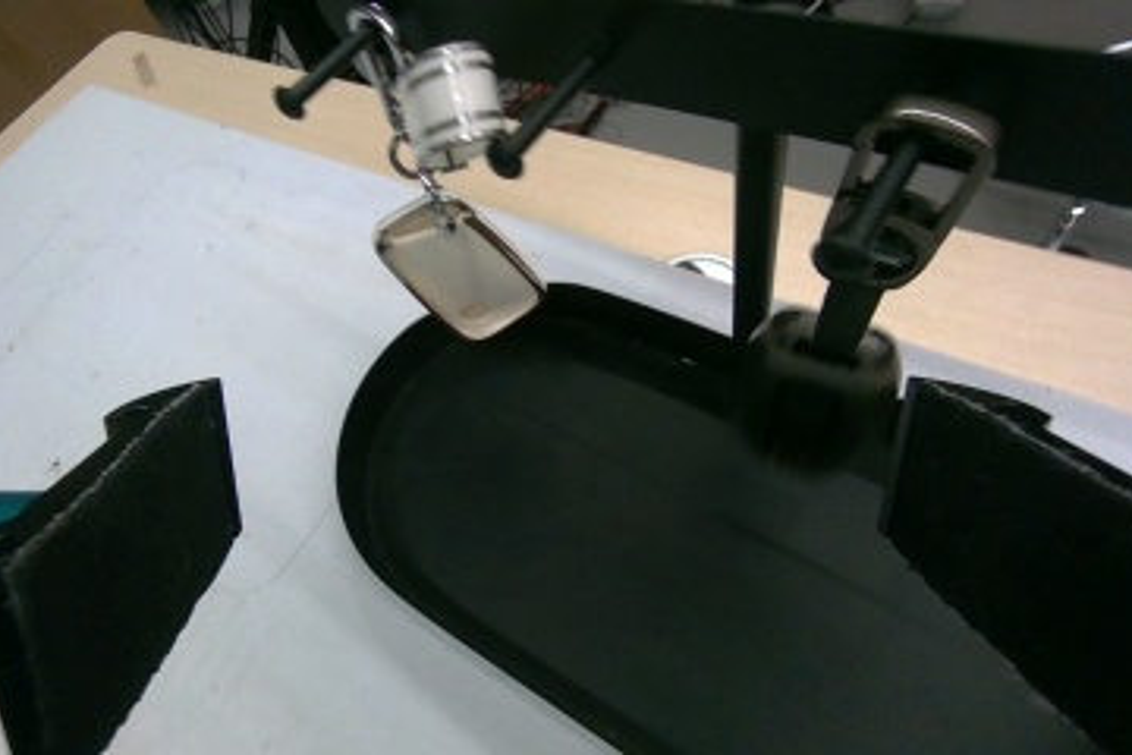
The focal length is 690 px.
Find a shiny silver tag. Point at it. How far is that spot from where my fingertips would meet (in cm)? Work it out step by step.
Where the fingertips would meet: pixel (537, 416), depth ≈ 11.2 cm
Shiny silver tag: pixel (448, 256), depth ≈ 24.7 cm
Forward = object depth − fingertip depth = 24.7 − 11.2 = 13.5 cm
Right of the fingertips ≈ -2.2 cm
Down from the fingertips ≈ -5.0 cm
Straight-line distance = √(forward² + right² + down²) = √(13.5² + (-2.2)² + (-5.0)²) = 14.6 cm
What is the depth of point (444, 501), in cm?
30.4
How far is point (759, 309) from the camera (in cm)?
21.9
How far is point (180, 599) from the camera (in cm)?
7.9
